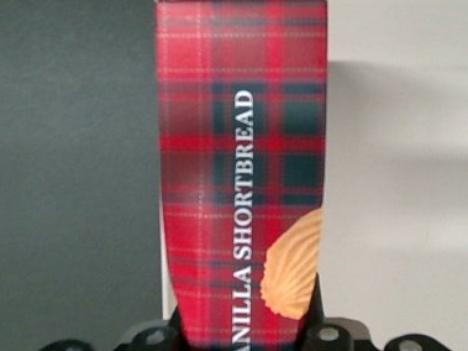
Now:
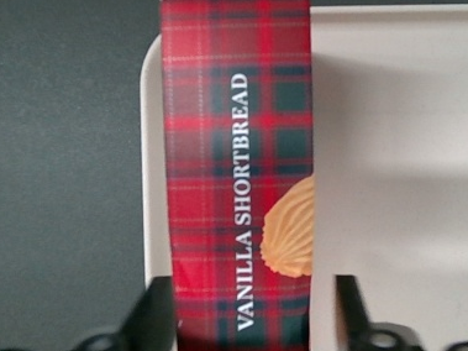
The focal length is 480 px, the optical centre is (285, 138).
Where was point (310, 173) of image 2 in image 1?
moved
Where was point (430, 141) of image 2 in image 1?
[406, 94]
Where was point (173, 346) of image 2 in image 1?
on the gripper
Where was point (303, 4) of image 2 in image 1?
moved
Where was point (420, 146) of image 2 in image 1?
[398, 98]
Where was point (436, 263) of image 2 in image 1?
[409, 199]
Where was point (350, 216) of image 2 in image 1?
[336, 158]
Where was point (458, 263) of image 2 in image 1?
[428, 199]
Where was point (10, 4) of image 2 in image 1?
out of view
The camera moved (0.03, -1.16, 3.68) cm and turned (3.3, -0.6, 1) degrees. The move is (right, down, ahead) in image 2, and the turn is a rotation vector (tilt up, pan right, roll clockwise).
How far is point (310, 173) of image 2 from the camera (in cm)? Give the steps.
Same point in image 1: it moved, so can't triangulate
Depth by eye ≈ 12.6 cm
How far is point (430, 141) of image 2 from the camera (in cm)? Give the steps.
Same point in image 1: (406, 94)
Lens distortion: small
With the camera's turn undone = (406, 94) rotated by (-3.3, 0.6, -1) degrees = (410, 120)
Parallax in y = 120 − 141 = -21 px
Pixels from centre = 120 − 138 = -18 px
Depth = (focal length × move down − pixels from centre × move ahead) / parallax = (480 × (-1.16) − (-18) × 3.68) / (-21) = (-556.8 − (-66.24)) / (-21) = -490.56 / (-21) = 23.4 cm
